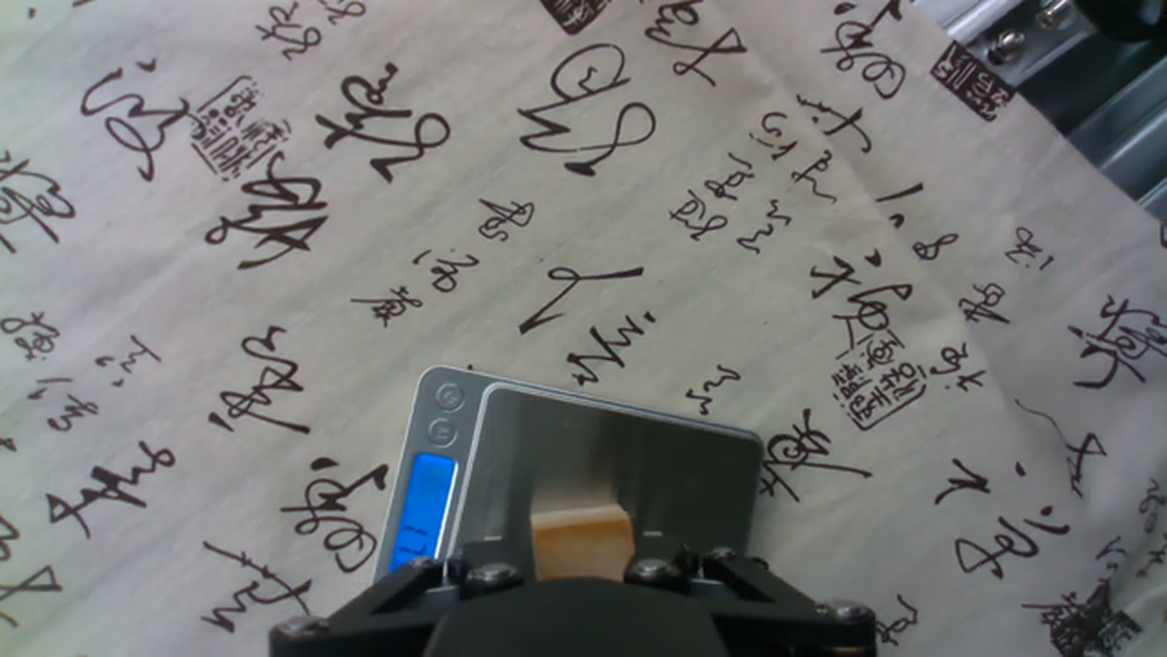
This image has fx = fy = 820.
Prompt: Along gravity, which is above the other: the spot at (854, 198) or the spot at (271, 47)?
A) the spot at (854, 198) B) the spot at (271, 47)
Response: A

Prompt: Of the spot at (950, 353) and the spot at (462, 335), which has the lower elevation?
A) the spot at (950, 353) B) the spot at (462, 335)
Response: B

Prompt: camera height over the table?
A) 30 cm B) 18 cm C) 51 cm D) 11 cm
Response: A

